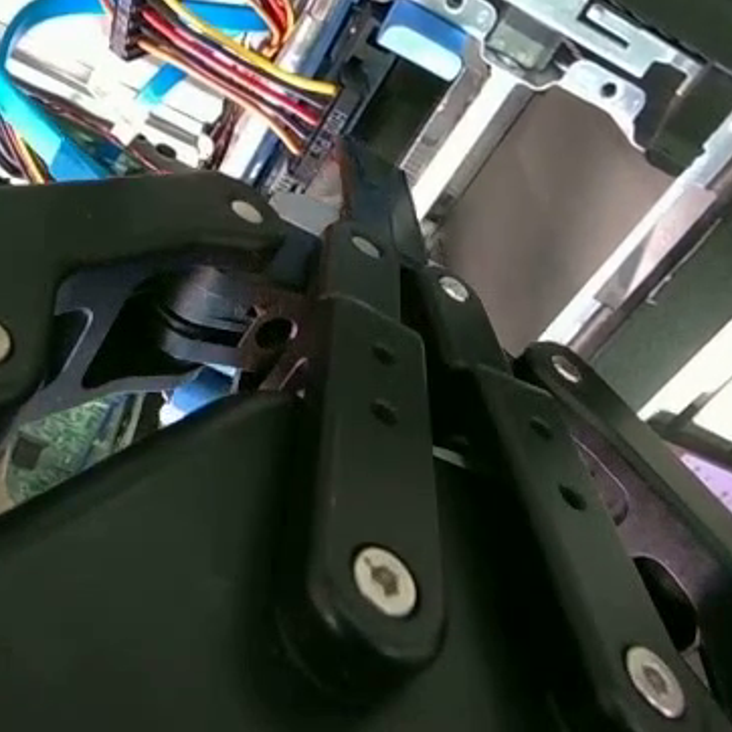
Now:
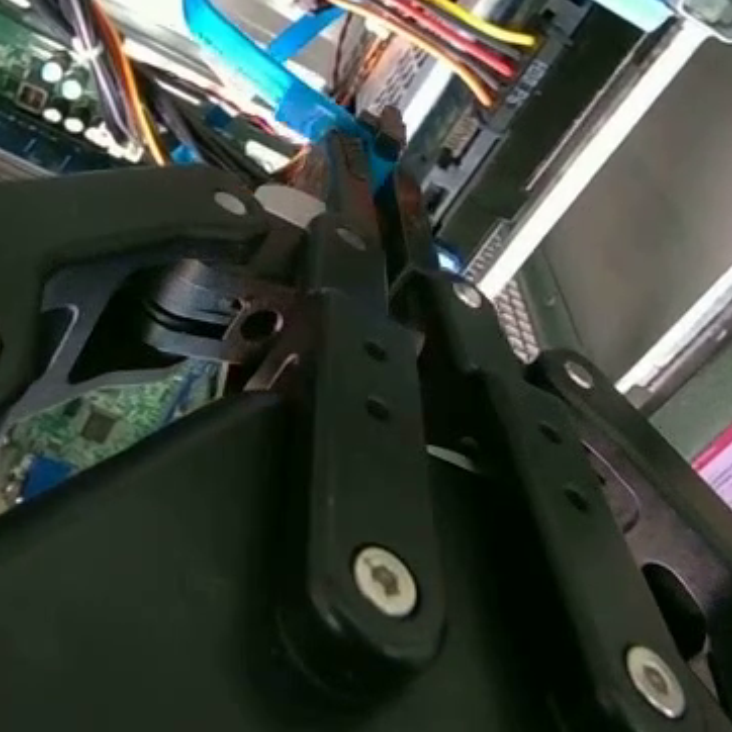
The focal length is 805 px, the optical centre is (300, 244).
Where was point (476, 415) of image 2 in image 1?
on the gripper
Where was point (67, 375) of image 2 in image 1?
on the gripper
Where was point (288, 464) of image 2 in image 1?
on the gripper
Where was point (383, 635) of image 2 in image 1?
on the gripper
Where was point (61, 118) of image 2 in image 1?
out of view
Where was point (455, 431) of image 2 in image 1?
on the gripper
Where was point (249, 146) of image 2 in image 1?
hidden
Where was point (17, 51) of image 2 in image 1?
out of view
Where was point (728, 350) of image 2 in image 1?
hidden
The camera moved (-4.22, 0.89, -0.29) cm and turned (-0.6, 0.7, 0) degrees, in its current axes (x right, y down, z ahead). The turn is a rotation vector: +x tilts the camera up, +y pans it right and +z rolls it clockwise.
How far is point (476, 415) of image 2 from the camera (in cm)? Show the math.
Same point in image 1: it moves with the camera, so can't triangulate
Depth ≈ 10.2 cm
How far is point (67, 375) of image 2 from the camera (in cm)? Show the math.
Same point in image 1: it moves with the camera, so can't triangulate
Depth ≈ 10.1 cm
